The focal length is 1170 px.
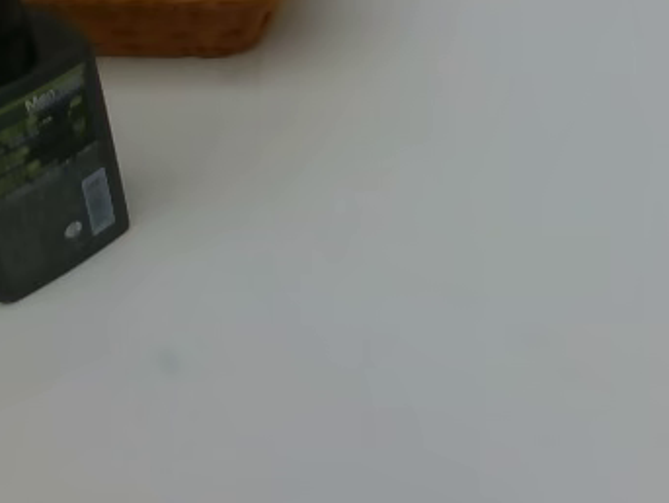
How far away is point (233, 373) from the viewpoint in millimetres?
439

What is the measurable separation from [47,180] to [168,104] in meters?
0.11

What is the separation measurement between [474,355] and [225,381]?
0.307 ft

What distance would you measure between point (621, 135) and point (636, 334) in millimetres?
107

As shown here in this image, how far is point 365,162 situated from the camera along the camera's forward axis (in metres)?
0.51

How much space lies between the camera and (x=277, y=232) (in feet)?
1.58

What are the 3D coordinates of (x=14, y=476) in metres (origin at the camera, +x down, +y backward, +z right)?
(0.077, -0.413, -0.109)

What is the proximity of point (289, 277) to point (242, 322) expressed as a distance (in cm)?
2.8

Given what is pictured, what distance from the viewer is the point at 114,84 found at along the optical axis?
21.16 inches

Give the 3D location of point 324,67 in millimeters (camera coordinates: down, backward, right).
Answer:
(-86, -546, -5)

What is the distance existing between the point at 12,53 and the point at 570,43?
279mm

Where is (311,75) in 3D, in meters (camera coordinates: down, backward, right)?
(-0.082, -0.543, -0.011)

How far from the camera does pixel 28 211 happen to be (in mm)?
431

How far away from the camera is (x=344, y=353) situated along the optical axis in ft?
1.46

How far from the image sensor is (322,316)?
455 millimetres

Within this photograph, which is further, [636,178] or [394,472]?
[636,178]

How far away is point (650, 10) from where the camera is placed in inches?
22.52

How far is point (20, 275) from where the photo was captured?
1.476 feet

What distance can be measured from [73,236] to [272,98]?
0.12m

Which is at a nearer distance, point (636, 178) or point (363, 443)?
point (363, 443)

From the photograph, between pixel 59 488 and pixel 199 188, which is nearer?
pixel 59 488
